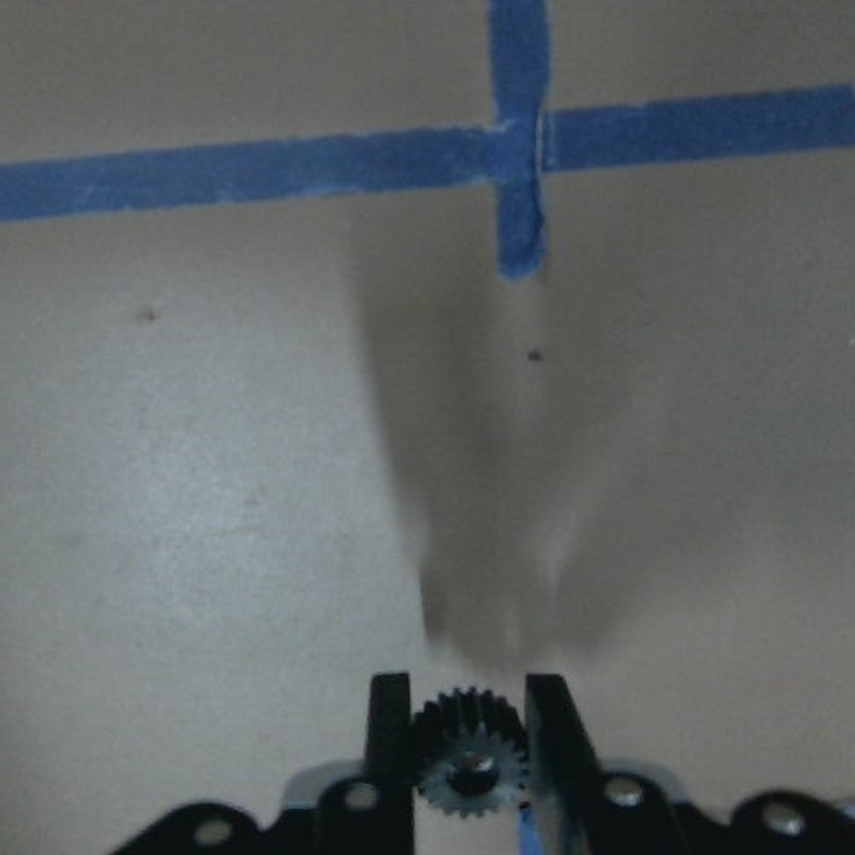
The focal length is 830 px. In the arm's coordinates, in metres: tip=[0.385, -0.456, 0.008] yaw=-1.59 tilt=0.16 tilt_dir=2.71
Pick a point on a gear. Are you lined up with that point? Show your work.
Gear: at (467, 731)
Spot straight below the gripper: (467, 725)
Offset right in the image ≈ 0.001 m
Offset up in the image ≈ 0.008 m
Image right, in the arm's axes = (cos(yaw), sin(yaw)) = (cos(-1.59), sin(-1.59)) = (-0.019, -1.000)
Image up, in the arm's axes = (-sin(yaw), cos(yaw)) = (1.000, -0.019)
Move = offset right × image right + offset up × image up = 0.001 × (-0.019, -1.000) + 0.008 × (1.000, -0.019) = (0.008, -0.001) m
New position = tip + move = (0.385, -0.456) + (0.008, -0.001) = (0.393, -0.457) m
Distance to move = √(0.008² + (-0.001)²) = 0.008 m
Lined up (within 0.02 m)? 0.008 < 0.02, so yes
